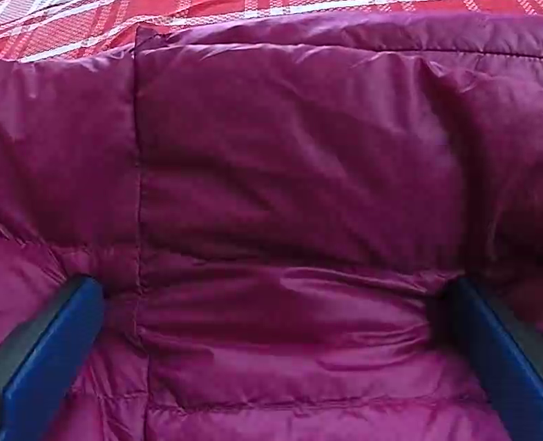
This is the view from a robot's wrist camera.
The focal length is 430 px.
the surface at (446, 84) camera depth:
10 cm
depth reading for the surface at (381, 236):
11 cm
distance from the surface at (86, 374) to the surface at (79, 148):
6 cm
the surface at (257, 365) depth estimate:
11 cm
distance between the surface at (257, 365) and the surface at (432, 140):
7 cm
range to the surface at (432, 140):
10 cm
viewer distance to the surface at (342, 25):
11 cm
